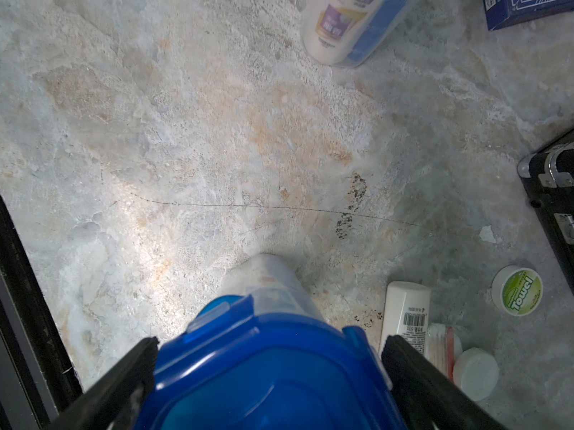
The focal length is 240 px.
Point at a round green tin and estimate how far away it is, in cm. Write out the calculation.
Pixel: (516, 290)
Opposite edges: (511, 315), (521, 267)
Span in pixels = √((521 − 511)² + (315 − 267)²) = 49 px
Real span ≈ 4.6 cm
Depth = focal length × real span ÷ span in pixels = 240 × 4.6 ÷ 49 = 22.5 cm
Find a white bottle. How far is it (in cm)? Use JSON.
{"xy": [330, 33], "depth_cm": 17.2}
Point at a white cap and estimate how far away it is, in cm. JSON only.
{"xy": [475, 372], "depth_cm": 24.7}
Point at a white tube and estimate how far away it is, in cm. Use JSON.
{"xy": [405, 313], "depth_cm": 20.8}
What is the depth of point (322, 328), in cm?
7.8
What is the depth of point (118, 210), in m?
0.20
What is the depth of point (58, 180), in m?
0.20
